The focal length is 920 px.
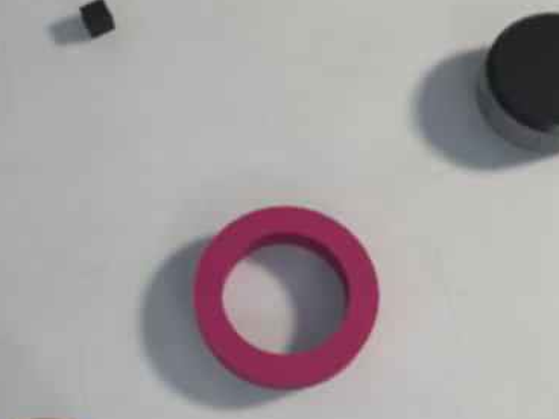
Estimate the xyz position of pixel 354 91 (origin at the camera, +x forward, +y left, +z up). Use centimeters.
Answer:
(63.1, -4.9, 7.8)

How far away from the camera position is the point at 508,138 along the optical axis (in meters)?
0.615

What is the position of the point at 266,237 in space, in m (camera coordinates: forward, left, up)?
(0.573, 0.008, -0.017)

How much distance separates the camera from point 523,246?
0.597 meters

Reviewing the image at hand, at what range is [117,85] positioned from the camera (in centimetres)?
62.6

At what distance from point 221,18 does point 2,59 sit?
154mm

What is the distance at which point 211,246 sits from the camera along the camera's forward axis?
0.563 meters

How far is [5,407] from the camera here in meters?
0.545

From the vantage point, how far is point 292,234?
57.2 centimetres

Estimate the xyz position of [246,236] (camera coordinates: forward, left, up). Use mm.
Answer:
(566, 20, -16)

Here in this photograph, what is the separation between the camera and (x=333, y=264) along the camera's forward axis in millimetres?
581

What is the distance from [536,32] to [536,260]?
0.467ft

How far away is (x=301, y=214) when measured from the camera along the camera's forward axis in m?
0.573

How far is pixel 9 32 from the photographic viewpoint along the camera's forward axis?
63.7 centimetres
